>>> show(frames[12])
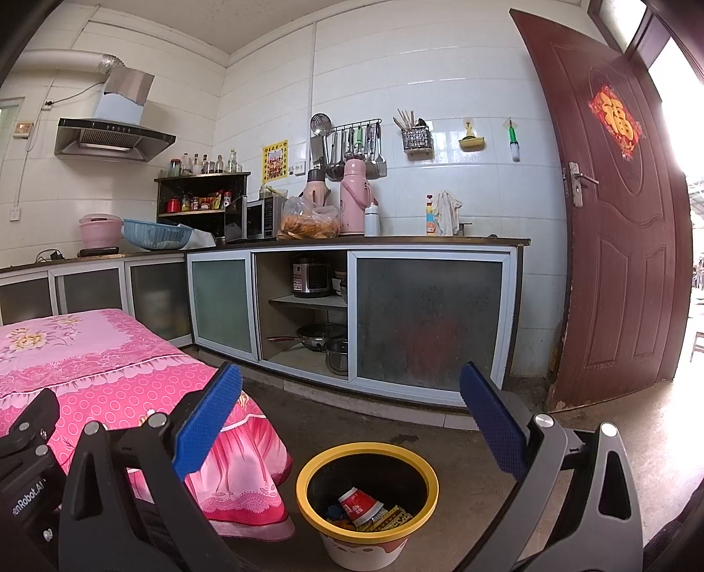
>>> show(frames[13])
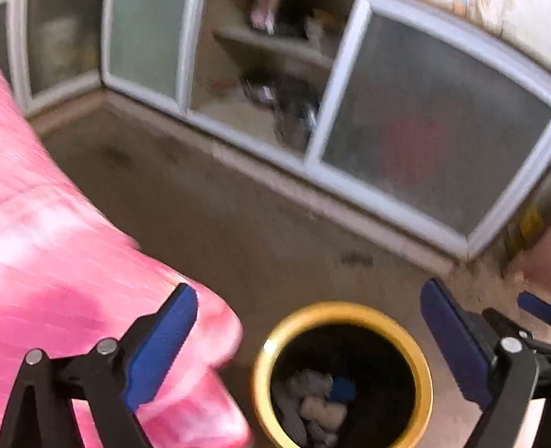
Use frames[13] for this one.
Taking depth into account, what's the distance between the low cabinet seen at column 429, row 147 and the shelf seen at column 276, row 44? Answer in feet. I get 2.0 feet.
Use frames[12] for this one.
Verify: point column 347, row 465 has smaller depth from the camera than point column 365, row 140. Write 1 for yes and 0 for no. 1
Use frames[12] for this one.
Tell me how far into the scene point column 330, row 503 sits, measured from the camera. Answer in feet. 1.6 feet or so.
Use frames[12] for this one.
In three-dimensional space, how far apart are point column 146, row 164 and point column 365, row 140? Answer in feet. Roughly 5.7 feet in a straight line.
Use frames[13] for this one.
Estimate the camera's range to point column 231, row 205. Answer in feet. I'd estimate 3.1 feet.
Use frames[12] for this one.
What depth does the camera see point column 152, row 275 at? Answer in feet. About 4.3 feet from the camera.
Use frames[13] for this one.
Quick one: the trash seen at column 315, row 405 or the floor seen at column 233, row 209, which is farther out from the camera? The floor is more distant.
